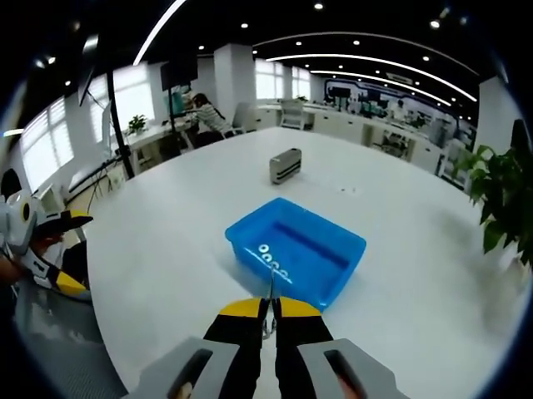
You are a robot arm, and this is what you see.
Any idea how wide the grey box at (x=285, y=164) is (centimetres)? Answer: 6.8 cm
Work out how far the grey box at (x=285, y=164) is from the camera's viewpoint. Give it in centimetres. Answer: 42.6 cm
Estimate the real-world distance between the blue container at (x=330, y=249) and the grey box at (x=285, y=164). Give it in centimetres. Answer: 25.1 cm
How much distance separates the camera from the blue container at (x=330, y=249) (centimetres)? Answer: 26.0 cm
